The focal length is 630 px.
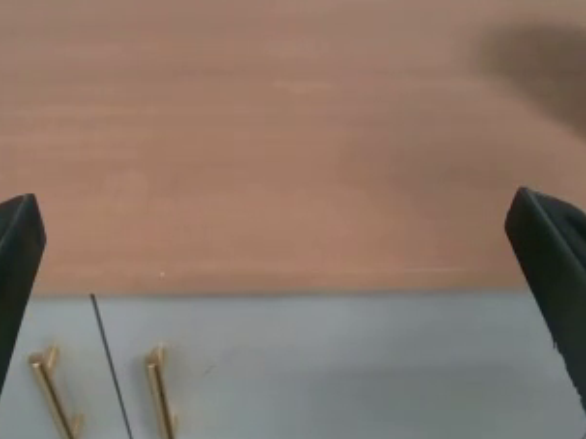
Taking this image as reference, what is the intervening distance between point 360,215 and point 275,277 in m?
0.083

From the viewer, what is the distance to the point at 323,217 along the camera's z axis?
1.448 feet

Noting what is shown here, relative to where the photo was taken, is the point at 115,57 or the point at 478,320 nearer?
the point at 478,320

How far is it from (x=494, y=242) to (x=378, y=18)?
1.171 ft

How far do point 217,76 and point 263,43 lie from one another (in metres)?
0.082

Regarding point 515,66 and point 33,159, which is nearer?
point 33,159

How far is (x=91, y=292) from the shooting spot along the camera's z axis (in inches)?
15.43

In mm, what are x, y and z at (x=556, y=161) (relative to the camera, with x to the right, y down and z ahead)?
(198, -44, 506)

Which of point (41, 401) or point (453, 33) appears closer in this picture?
point (41, 401)

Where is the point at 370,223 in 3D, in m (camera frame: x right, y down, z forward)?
(0.050, 0.003, 0.438)

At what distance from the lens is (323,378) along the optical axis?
497mm

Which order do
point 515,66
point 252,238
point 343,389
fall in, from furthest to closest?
point 515,66, point 343,389, point 252,238

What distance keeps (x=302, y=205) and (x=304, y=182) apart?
2.6 centimetres

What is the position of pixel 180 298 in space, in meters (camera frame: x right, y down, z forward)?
(-0.075, 0.052, 0.411)

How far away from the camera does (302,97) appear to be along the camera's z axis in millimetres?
563

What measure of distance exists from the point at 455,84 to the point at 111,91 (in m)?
0.310

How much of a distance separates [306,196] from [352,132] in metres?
0.094

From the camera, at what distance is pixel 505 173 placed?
0.491m

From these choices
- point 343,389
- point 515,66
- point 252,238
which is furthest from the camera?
point 515,66

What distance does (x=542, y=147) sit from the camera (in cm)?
51.9

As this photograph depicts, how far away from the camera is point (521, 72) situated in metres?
0.615

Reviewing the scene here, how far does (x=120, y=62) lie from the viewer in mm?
604

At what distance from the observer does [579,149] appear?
0.519 metres
